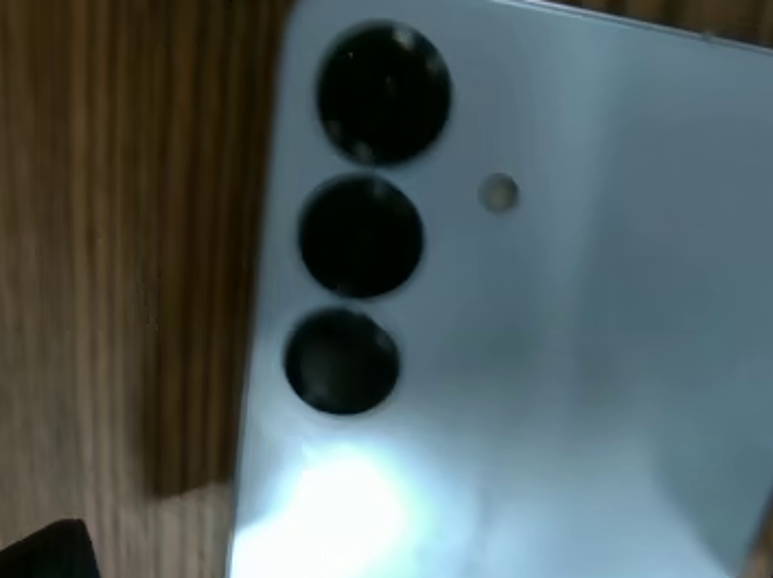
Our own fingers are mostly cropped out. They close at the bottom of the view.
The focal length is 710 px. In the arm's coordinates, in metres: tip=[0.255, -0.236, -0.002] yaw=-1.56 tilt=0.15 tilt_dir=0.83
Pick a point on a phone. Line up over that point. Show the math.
Phone: pixel (585, 193)
Going straight down, the gripper lands at: (445, 506)
Gap right in the picture ≈ 0.017 m
Gap up in the picture ≈ 0.047 m
Picture right, in the arm's axes = (cos(yaw), sin(yaw)) = (cos(-1.56), sin(-1.56)) = (0.011, -1.000)
Picture up, in the arm's axes = (-sin(yaw), cos(yaw)) = (1.000, 0.011)
Move = gap right × picture right + gap up × picture up = 0.017 × (0.011, -1.000) + 0.047 × (1.000, 0.011) = (0.047, -0.016) m
New position = tip + move = (0.255, -0.236) + (0.047, -0.016) = (0.302, -0.252) m
Length of the move = √(0.047² + (-0.016)²) = 0.050 m
Lined up already (within 0.02 m)? 0.050 ≥ 0.02, so no
